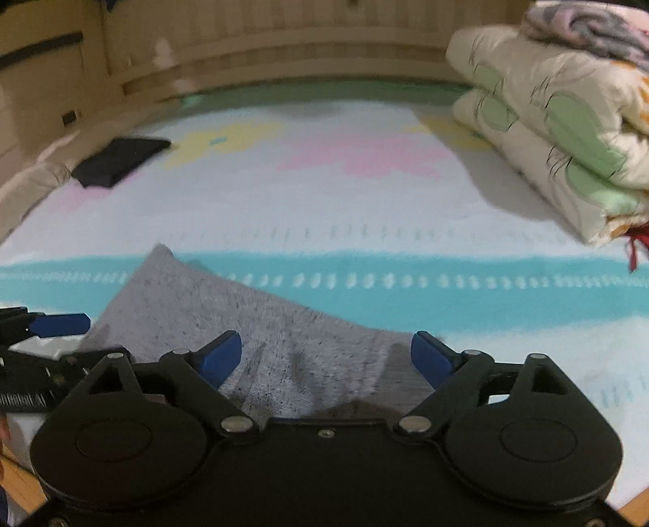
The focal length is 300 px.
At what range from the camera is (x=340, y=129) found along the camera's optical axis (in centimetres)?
65.3

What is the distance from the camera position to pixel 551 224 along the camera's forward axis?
1.145ft

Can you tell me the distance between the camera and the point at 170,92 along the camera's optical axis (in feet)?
3.469

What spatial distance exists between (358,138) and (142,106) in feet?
3.455

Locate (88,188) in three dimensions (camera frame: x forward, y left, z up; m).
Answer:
(0.559, 0.609, 0.204)

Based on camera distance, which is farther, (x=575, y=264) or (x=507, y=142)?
(x=507, y=142)

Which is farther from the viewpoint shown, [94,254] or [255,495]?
[94,254]

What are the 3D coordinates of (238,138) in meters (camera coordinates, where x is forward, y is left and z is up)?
(0.656, 0.222, 0.318)

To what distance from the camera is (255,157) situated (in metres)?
0.553

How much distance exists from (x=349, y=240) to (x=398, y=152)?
293 mm

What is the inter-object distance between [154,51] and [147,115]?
385 millimetres

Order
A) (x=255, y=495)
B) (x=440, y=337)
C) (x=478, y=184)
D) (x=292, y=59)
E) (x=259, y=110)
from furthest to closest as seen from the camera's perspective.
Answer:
(x=292, y=59)
(x=259, y=110)
(x=478, y=184)
(x=440, y=337)
(x=255, y=495)

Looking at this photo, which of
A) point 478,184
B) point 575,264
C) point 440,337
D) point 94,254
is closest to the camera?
point 440,337

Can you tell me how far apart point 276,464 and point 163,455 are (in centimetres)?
2.2

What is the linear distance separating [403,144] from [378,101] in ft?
1.288

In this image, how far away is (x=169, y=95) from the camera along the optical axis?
1.066 meters

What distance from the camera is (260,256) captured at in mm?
329

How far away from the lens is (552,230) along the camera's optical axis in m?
0.341

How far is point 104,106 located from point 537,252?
1.664m

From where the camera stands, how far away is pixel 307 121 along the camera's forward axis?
2.329 ft

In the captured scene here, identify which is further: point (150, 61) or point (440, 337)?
point (150, 61)

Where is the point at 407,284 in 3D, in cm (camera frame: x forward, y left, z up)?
(28.8, -7.5, -1.5)

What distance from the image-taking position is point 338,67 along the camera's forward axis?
101.0 centimetres
